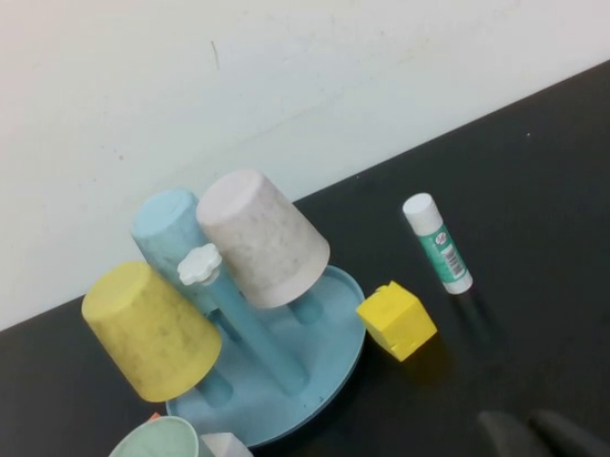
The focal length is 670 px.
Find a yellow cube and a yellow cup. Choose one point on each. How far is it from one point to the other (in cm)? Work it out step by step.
Yellow cube: at (394, 316), depth ~ 39.0 cm
Yellow cup: at (158, 337), depth ~ 36.9 cm
Offset in the image plane ~ 13.5 cm
Depth offset = 39.0 - 36.9 = 2.1 cm
Straight-line distance = sqrt(offset in the image plane**2 + depth offset**2) = sqrt(13.5**2 + 2.1**2) = 13.7 cm
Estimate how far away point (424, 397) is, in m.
0.38
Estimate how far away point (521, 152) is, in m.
0.47
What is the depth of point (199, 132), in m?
0.56
